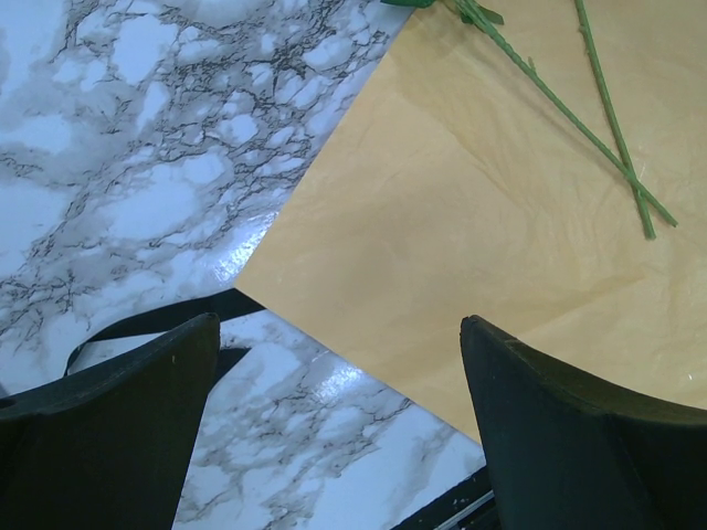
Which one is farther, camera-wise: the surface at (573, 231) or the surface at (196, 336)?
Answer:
The surface at (573, 231).
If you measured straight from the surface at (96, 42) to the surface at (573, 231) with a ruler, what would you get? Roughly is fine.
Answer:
41 cm.
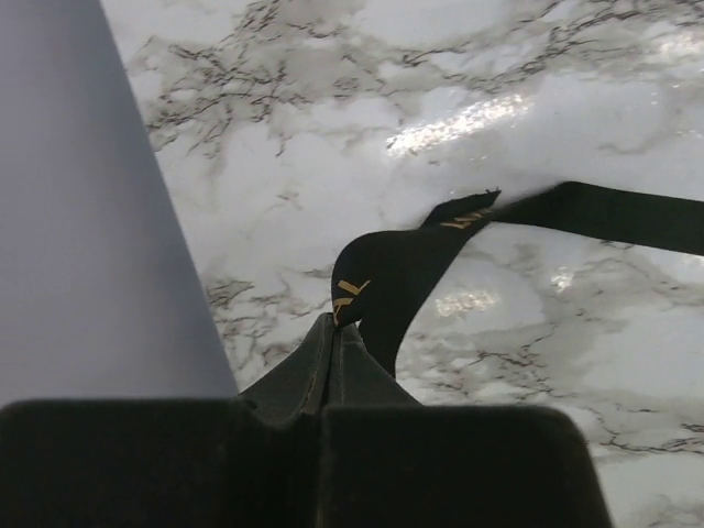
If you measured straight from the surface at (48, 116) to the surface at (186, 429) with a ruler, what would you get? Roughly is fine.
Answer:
31 cm.
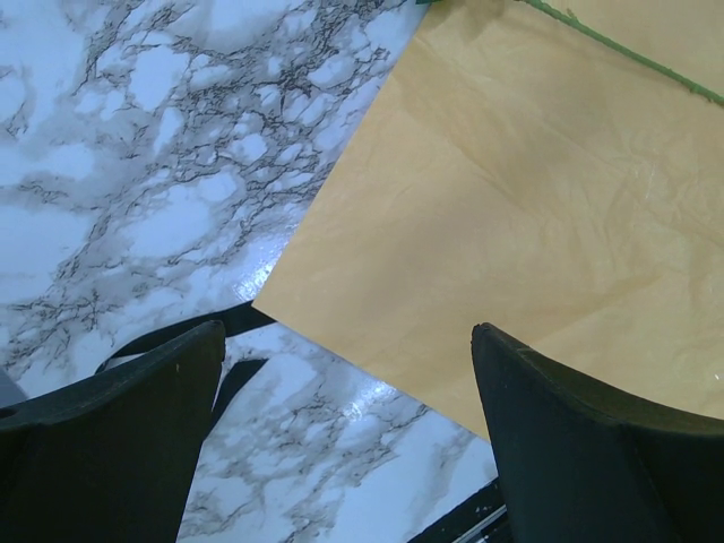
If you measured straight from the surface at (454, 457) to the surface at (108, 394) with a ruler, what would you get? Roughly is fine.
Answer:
36 cm.
